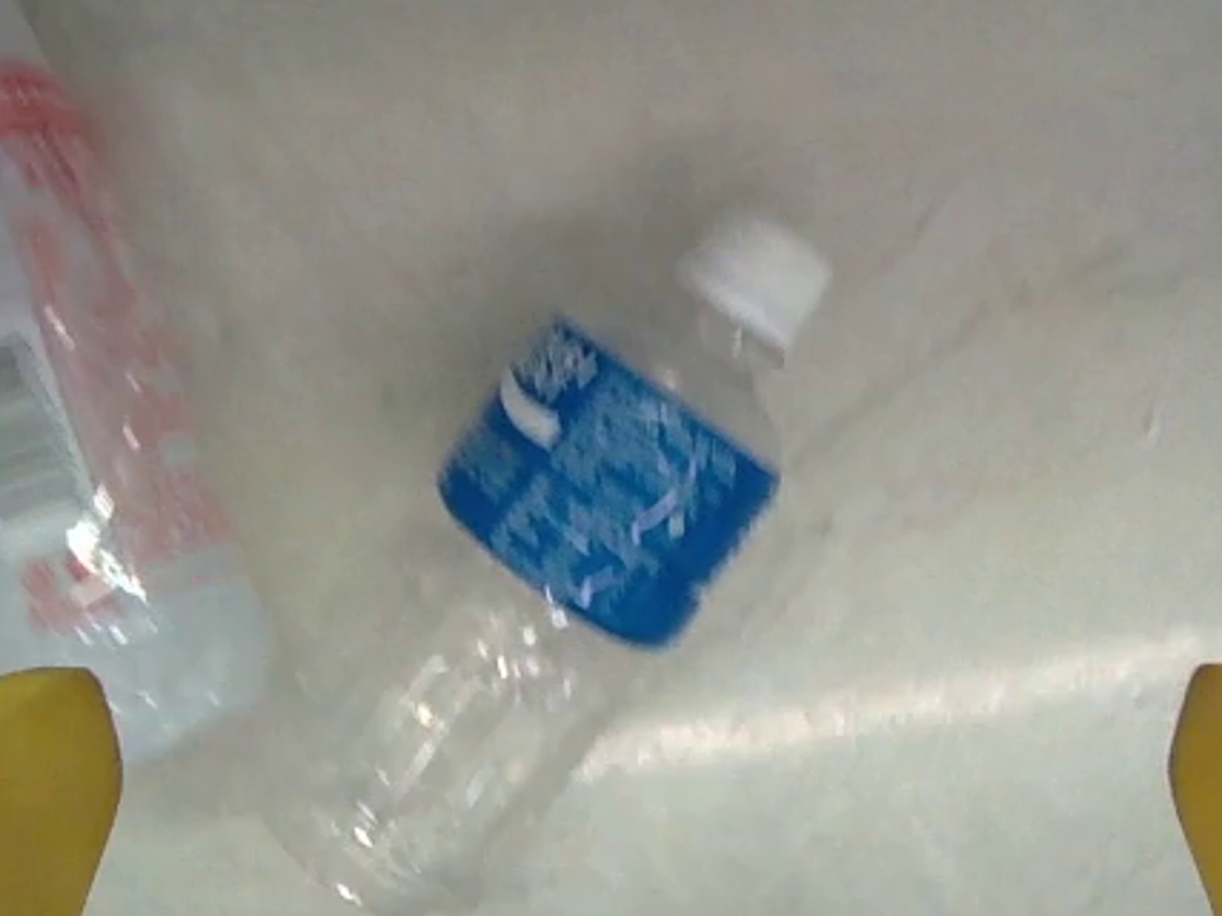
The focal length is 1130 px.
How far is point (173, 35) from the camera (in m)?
0.271
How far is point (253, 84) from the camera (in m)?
0.273
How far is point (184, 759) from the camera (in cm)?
27.6
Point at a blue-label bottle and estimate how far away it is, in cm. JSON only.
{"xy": [593, 530], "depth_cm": 21.7}
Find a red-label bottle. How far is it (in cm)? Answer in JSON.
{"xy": [21, 387], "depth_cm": 21.9}
